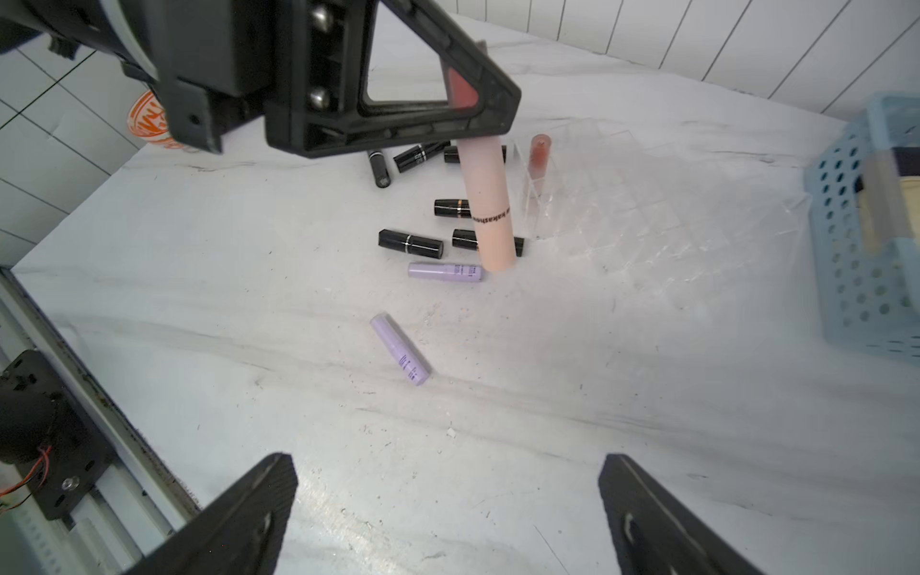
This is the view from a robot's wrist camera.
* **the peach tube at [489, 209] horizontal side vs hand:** Right
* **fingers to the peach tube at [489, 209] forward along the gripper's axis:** 12.0 centimetres
